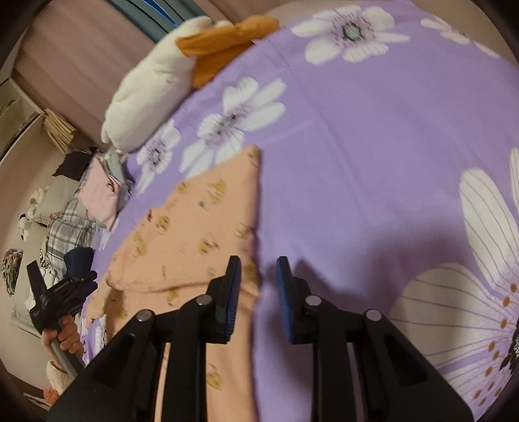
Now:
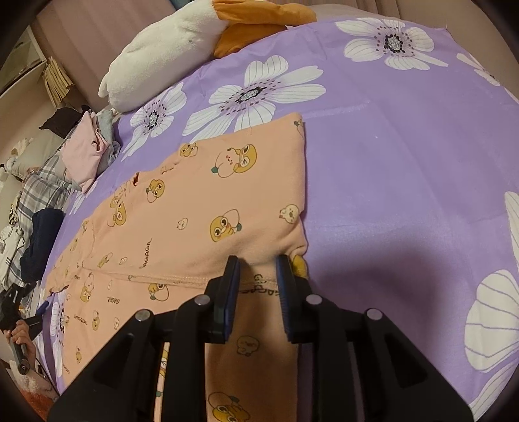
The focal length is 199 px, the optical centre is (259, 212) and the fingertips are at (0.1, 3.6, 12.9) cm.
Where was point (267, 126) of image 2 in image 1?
[232, 160]
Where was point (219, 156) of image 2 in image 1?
[203, 191]
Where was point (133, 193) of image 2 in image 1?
[149, 228]
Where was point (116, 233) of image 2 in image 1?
[140, 263]
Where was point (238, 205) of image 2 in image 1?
[215, 230]
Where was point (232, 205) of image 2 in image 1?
[212, 230]
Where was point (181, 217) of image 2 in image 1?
[183, 244]
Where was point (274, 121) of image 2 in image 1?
[238, 153]
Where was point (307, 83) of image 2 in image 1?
[272, 102]
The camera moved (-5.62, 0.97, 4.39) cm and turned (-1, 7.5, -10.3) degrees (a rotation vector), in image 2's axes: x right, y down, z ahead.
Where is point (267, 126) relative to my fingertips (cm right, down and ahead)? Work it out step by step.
Match in image 1: (232, 160)
Lens distortion: small
With the camera's turn undone = (232, 160) rotated by (1, -7.5, 10.3) degrees = (215, 149)
Shift in x = 215 - 267 = -52 px
Pixels from centre = 215 - 259 = -44 px
Depth = (focal length * move right - pixels from centre * move ahead) / shift = (199 * (-5.62) - (-44) * 4.39) / (-52) = (-1118.38 - (-193.16)) / (-52) = -925.22 / (-52) = 17.8 cm
Right of the camera ≈ 0.7 cm
Down from the camera ≈ -8.1 cm
Offset = (right, down, depth) - fingertips = (0.7, -8.1, 17.8) - (0.1, 3.6, 12.9) = (0.6, -11.7, 4.9) cm
Between the fingers? no
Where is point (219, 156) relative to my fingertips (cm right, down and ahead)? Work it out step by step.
Match in image 1: (203, 191)
Lens distortion: small
With the camera's turn undone = (203, 191) rotated by (1, -7.5, 10.3) degrees = (179, 174)
Shift in x = 179 - 219 = -40 px
Pixels from centre = 179 - 259 = -80 px
Depth = (focal length * move right - pixels from centre * move ahead) / shift = (199 * (-5.62) - (-80) * 4.39) / (-40) = (-1118.38 - (-351.2)) / (-40) = -767.18 / (-40) = 19.2 cm
Right of the camera ≈ -4.1 cm
Down from the camera ≈ -5.6 cm
Offset = (right, down, depth) - fingertips = (-4.1, -5.6, 19.2) - (0.1, 3.6, 12.9) = (-4.2, -9.2, 6.3) cm
Between the fingers? no
